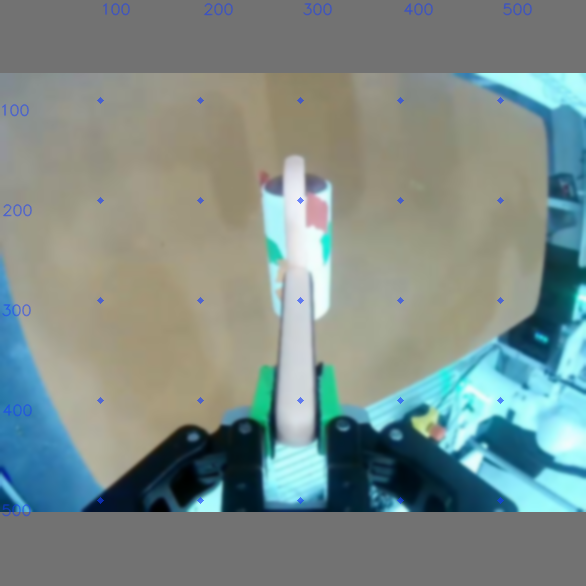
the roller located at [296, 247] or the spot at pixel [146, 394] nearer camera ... The roller located at [296, 247].
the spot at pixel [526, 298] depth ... 0.787 m.
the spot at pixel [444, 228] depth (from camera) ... 0.538 m.
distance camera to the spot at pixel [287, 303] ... 0.158 m.
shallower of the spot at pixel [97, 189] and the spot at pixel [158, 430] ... The spot at pixel [97, 189].
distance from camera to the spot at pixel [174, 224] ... 0.345 m.
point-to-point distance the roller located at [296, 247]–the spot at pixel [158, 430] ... 0.357 m.
